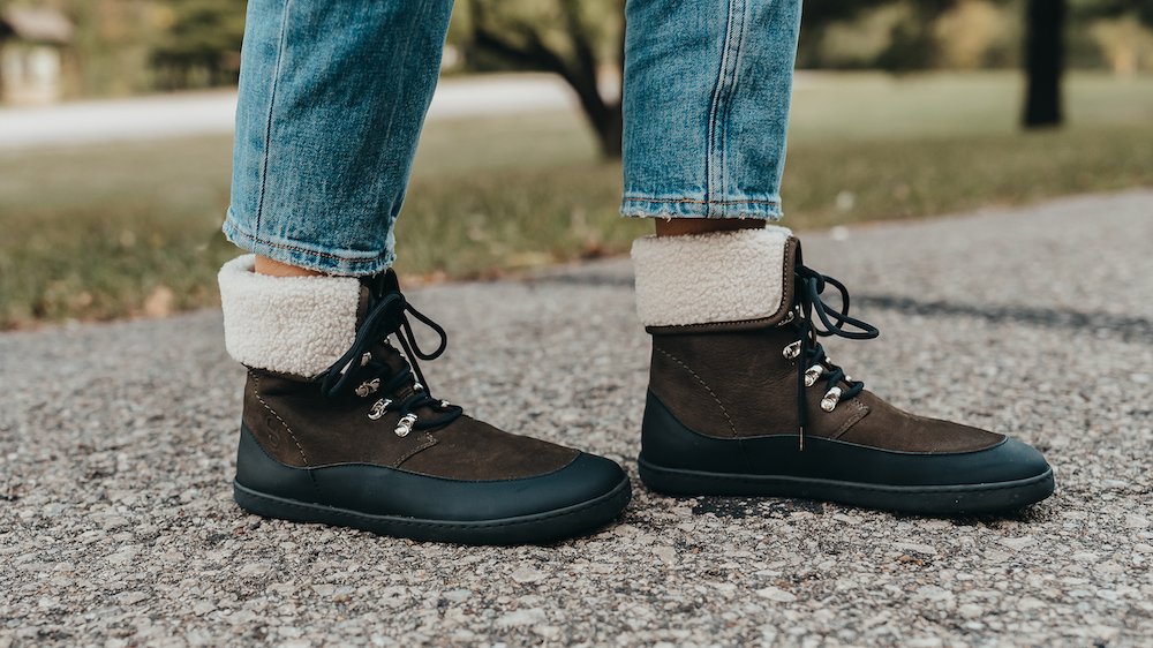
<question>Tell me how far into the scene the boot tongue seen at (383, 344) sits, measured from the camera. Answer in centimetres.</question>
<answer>From where the picture was taken, the boot tongue seen at (383, 344) is about 107.9 cm away.</answer>
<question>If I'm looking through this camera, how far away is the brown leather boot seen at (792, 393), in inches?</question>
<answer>The camera is separated from the brown leather boot seen at (792, 393) by 43.3 in.</answer>
